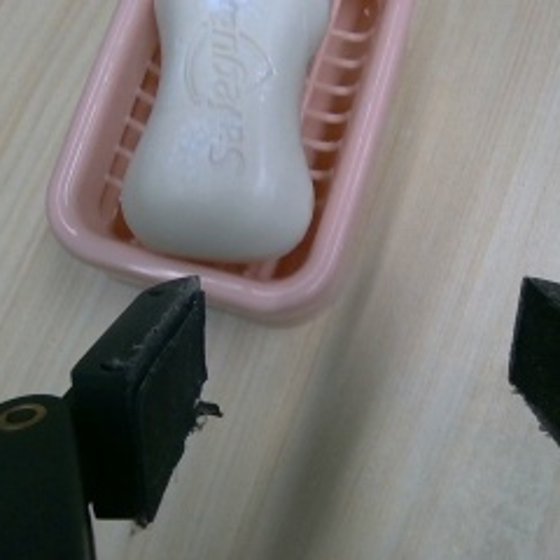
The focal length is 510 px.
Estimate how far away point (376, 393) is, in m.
0.162
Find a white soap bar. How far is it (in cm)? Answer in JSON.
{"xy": [222, 129], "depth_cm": 12.5}
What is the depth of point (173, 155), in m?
0.125
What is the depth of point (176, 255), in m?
0.134
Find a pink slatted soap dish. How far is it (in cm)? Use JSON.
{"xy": [288, 299], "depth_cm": 13.5}
